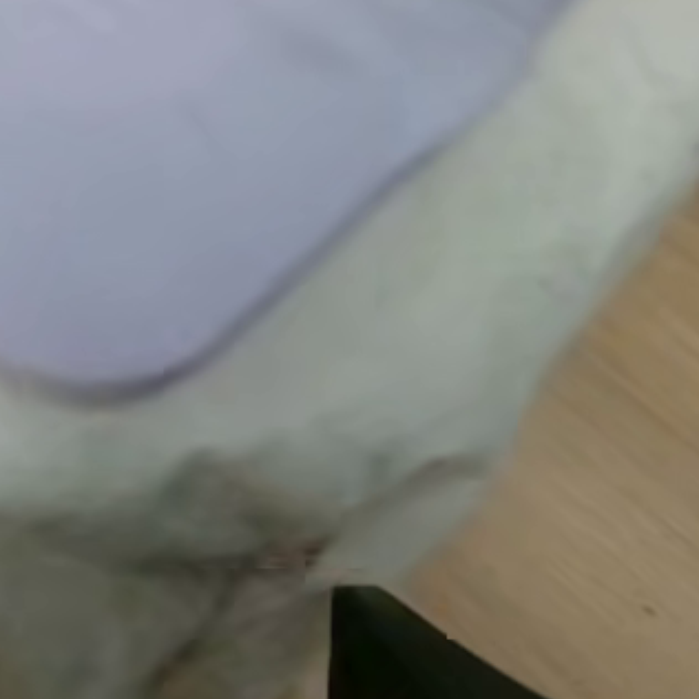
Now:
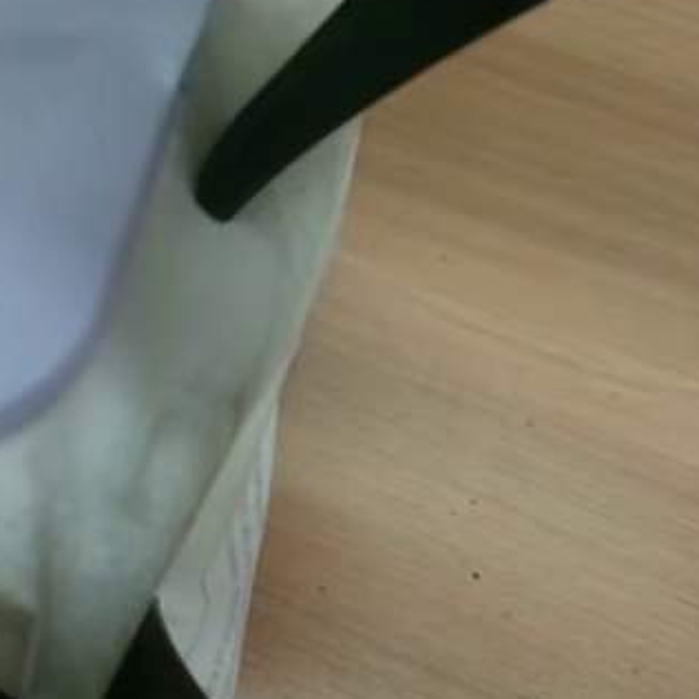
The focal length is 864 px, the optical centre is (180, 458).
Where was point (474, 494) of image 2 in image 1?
[666, 528]
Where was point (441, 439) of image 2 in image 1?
[646, 463]
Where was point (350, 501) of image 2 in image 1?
[540, 498]
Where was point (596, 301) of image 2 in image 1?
out of view
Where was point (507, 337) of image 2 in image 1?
out of view
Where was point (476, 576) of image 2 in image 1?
[648, 610]
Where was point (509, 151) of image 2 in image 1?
out of view
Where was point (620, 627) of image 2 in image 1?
out of view
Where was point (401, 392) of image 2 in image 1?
[617, 405]
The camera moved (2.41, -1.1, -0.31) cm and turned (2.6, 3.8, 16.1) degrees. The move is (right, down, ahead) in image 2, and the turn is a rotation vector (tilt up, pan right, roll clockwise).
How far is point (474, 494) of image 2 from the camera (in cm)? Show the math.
Match in image 1: (666, 528)
Lens distortion: small
With the camera's turn undone = (666, 528) rotated by (-2.6, -3.8, -16.1) degrees = (600, 439)
Shift in x = 600 - 474 = 126 px
Pixels from centre = 600 - 180 = 420 px
Depth = (focal length × move right - pixels from centre × move ahead) / shift = (864 × 2.41 - 420 × (-0.31)) / 126 = (2082.24 - (-130.2)) / 126 = 2212.44 / 126 = 17.6 cm
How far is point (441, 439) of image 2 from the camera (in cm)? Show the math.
Match in image 1: (646, 463)
Lens distortion: small
With the camera's turn undone = (646, 463) rotated by (-2.6, -3.8, -16.1) degrees = (564, 384)
Shift in x = 564 - 441 = 123 px
Pixels from centre = 564 - 180 = 384 px
Depth = (focal length × move right - pixels from centre × move ahead) / shift = (864 × 2.41 - 384 × (-0.31)) / 123 = (2082.24 - (-119.04)) / 123 = 2201.28 / 123 = 17.9 cm
